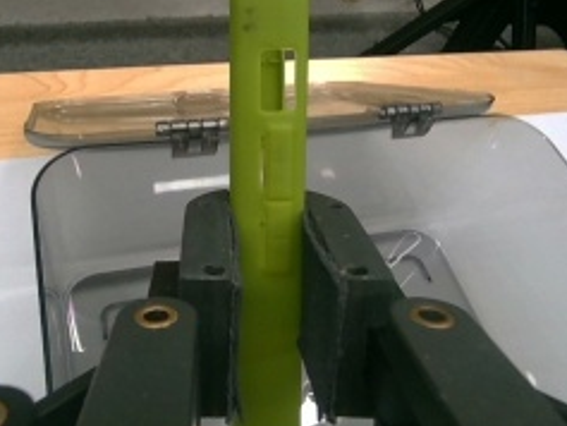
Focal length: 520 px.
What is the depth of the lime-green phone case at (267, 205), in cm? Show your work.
Actual span ≈ 1.3 cm
Endpoints: (233, 205), (305, 205)
Apparent span = 305 - 233 = 72 px
Depth = focal length × actual span / apparent span = 520 × 1.3 / 72 = 9.4 cm
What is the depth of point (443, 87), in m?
0.443
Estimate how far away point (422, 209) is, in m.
0.327
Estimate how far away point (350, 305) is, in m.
0.077
